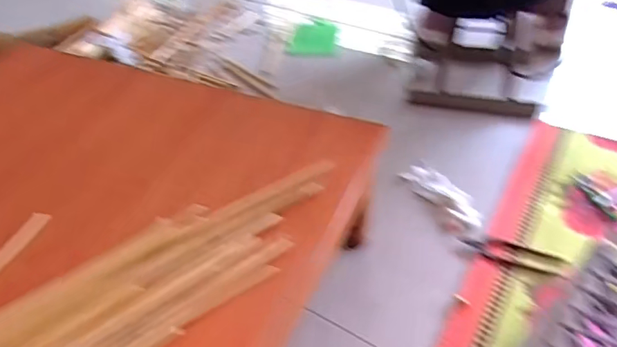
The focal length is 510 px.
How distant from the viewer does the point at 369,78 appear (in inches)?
48.16

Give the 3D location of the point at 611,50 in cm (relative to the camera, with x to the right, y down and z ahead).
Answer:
(87.6, -35.5, 147.7)

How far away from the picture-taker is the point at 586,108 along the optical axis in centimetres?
155.7

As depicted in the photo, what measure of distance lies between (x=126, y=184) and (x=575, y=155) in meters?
0.777

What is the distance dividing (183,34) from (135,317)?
3.539ft

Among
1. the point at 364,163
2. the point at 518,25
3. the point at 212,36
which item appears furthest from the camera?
the point at 212,36

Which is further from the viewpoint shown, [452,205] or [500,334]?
[452,205]

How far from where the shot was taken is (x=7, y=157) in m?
0.658

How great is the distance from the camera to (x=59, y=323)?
47.8cm

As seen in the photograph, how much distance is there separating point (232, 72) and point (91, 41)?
37.6cm

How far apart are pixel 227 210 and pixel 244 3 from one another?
3.675 feet

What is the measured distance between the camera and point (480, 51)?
3.646 feet

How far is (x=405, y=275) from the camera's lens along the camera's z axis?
810mm

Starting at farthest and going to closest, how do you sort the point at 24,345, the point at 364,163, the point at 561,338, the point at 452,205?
the point at 452,205 → the point at 364,163 → the point at 561,338 → the point at 24,345

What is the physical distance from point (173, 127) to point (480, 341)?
0.527 m

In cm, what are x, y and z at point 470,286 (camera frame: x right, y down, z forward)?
(24.4, 17.0, 76.6)

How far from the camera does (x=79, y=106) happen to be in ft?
2.417

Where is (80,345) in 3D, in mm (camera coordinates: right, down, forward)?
(-210, 159, 470)

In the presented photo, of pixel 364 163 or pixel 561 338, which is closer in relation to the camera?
pixel 561 338

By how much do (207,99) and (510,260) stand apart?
530mm

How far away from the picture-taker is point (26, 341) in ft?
1.528

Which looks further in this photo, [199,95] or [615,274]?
[199,95]

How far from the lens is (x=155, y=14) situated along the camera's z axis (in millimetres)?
1473
